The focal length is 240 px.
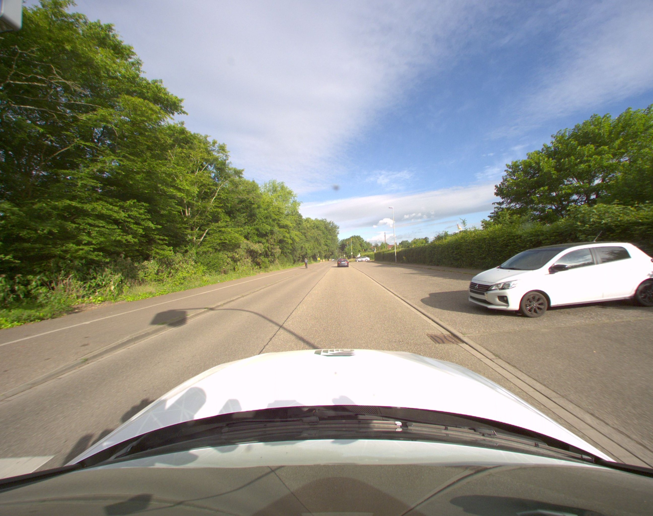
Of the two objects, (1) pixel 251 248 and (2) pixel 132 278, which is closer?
(2) pixel 132 278

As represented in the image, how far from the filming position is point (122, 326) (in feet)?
19.4

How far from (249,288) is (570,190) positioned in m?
20.5

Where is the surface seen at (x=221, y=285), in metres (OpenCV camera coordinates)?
(-7.05, 1.87, 15.75)

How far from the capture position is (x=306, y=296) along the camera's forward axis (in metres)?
9.66

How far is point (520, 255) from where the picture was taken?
663 cm

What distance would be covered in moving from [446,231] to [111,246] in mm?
23136

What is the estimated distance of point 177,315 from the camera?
279 inches

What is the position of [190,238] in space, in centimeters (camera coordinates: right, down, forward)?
(-1015, -128, 1762)

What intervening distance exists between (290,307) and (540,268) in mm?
6523

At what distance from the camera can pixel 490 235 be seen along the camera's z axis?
1451 cm

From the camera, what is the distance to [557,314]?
530 centimetres

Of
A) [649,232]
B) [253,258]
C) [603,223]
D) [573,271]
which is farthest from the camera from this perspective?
[253,258]

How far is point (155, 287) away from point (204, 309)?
6151mm

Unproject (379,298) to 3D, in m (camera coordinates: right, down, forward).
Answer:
(1.72, 1.50, 8.77)

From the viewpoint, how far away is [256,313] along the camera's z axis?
6.95 meters

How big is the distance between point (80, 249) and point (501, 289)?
14152mm

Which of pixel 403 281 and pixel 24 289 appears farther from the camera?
pixel 403 281

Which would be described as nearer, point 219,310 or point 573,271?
point 573,271

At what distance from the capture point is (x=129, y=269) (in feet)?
38.2

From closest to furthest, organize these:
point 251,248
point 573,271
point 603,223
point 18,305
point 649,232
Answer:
point 573,271
point 649,232
point 18,305
point 603,223
point 251,248

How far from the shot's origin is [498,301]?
5.59 metres

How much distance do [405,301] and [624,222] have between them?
23.2ft
